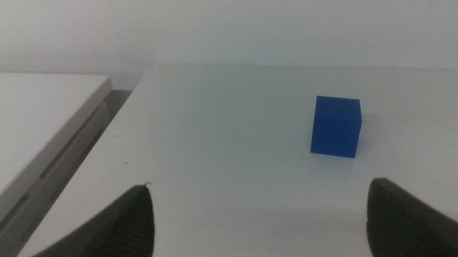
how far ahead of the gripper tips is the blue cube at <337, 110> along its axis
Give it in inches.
The gripper's remaining advance to be level with the blue cube at <337, 110> is 10.6 inches.

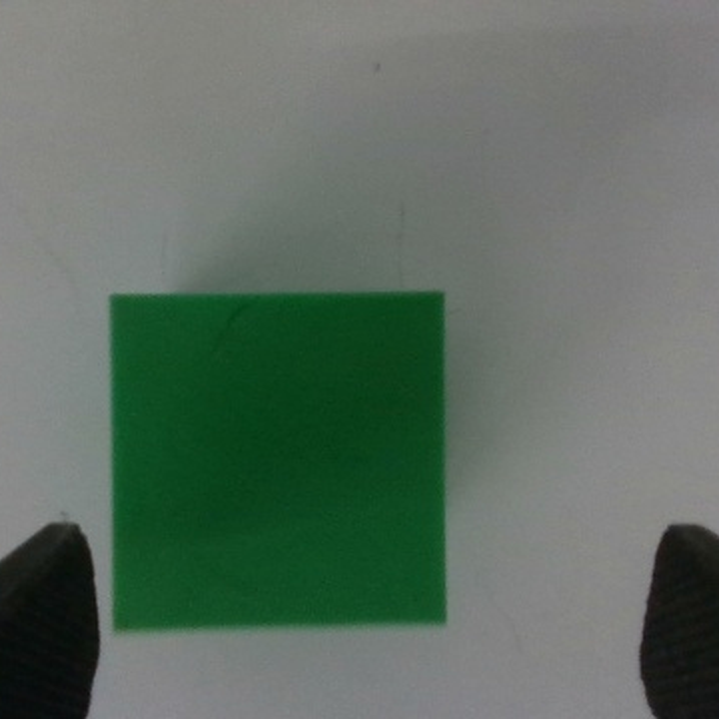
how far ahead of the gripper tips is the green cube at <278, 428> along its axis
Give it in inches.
The gripper's remaining advance to be level with the green cube at <278, 428> is 1.0 inches.

